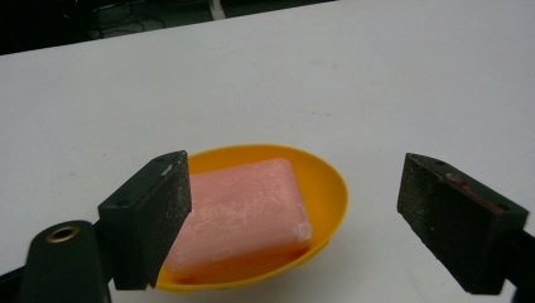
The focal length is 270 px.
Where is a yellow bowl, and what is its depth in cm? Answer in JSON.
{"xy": [322, 186], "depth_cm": 16.5}
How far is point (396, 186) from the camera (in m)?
0.215
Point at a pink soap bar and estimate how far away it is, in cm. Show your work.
Pixel: (246, 226)
Opposite edges: (223, 169), (243, 272)
Apparent size = sqrt((243 - 223)^2 + (272 - 169)^2) = 105 px
True size ≈ 5.6 cm
Distance = focal length * true size / apparent size = 270 * 5.6 / 105 = 14.4 cm
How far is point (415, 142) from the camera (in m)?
0.240
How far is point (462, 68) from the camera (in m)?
0.296
